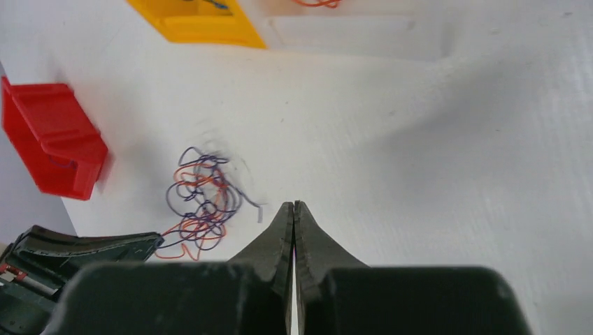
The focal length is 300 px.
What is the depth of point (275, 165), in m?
0.296
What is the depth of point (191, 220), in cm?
40.6
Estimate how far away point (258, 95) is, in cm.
28.4
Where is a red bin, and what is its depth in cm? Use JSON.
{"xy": [54, 136], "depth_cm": 43.3}
